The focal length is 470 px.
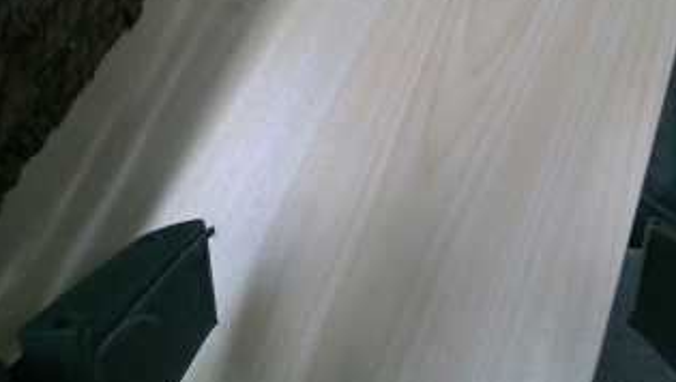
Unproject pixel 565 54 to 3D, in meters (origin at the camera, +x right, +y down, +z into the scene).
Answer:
(0.083, -0.049, 0.164)

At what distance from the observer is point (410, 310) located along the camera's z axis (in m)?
0.134

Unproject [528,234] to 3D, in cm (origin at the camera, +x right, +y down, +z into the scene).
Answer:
(6.1, 1.4, 14.4)

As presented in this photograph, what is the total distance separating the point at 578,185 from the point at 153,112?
0.137 metres

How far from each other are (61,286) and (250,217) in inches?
2.03

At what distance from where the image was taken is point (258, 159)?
5.63 inches

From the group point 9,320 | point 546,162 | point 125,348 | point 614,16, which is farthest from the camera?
point 614,16

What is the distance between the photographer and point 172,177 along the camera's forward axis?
0.139 m

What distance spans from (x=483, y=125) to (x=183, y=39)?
10.0cm

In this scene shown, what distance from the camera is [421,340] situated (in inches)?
5.20

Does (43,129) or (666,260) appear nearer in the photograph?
(666,260)

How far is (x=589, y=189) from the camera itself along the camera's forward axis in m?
0.149

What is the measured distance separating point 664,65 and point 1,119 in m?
0.211

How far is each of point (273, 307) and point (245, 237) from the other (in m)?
0.022

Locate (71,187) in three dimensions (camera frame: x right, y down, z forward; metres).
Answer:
(-0.074, -0.001, 0.136)

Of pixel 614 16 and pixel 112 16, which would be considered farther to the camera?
pixel 614 16

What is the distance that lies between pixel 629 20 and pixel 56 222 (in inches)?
8.12

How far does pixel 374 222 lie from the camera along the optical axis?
14.1cm

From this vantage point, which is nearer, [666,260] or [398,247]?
[666,260]

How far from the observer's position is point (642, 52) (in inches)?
6.59

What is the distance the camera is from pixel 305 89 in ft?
0.495

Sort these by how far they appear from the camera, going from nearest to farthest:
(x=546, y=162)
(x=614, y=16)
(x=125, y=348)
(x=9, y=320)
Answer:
(x=125, y=348) → (x=9, y=320) → (x=546, y=162) → (x=614, y=16)

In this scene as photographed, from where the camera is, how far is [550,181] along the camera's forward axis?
5.87 inches
